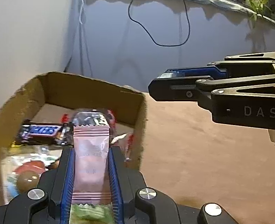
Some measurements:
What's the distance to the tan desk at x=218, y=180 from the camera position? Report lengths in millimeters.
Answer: Roughly 298 millimeters.
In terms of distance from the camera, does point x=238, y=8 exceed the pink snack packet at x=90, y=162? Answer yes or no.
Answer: Yes.
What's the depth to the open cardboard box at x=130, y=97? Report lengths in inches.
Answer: Roughly 12.6 inches.
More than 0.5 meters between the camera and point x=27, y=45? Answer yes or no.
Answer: No.
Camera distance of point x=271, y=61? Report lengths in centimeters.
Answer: Roughly 15.1 centimeters.
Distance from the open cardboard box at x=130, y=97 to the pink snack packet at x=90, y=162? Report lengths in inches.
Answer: Roughly 8.3 inches.
